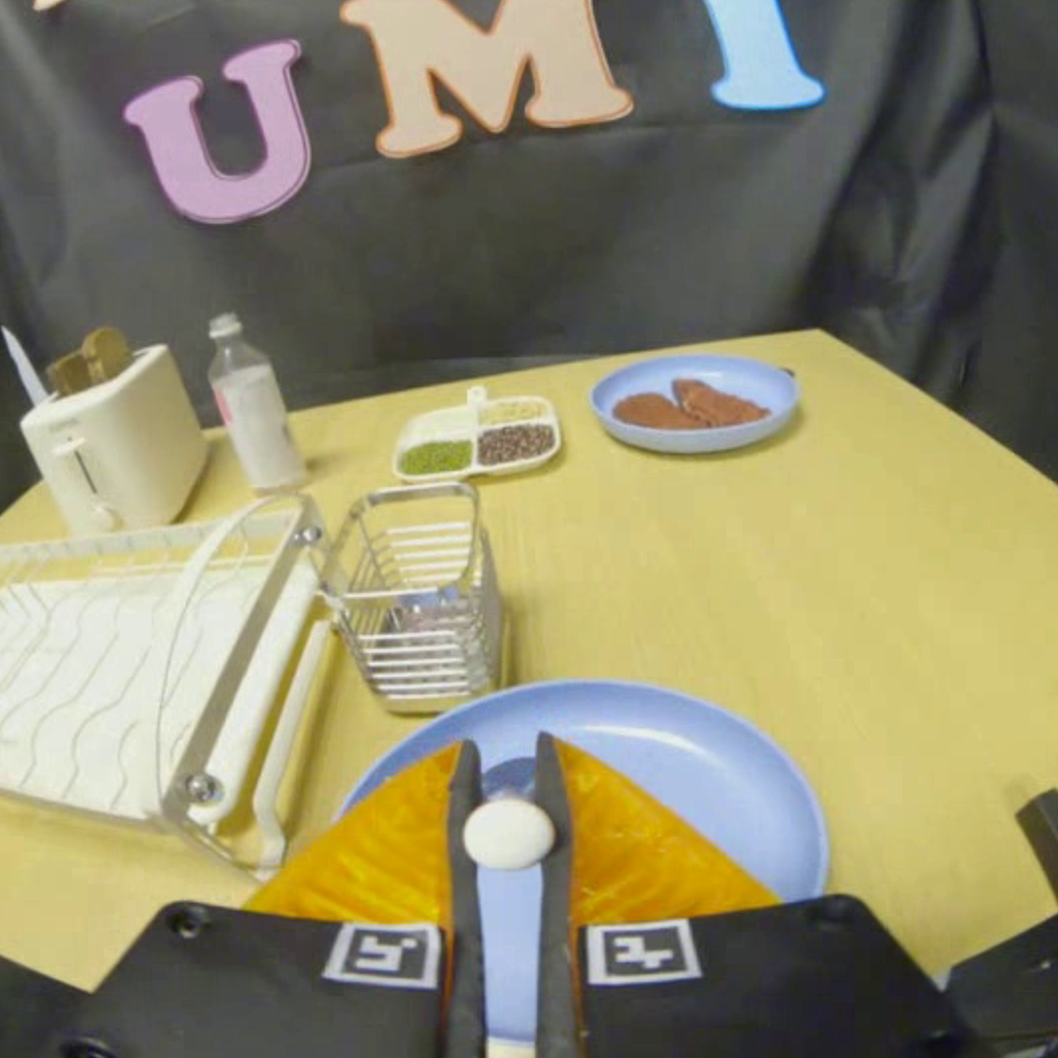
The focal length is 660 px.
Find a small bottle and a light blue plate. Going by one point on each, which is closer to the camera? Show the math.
Small bottle: at (240, 372), depth ~ 57.1 cm
Light blue plate: at (755, 382), depth ~ 63.5 cm
Compare the depths: 57.1 < 63.5
Closer: small bottle
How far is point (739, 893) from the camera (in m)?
0.078
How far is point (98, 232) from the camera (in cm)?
83.2
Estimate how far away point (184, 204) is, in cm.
82.5
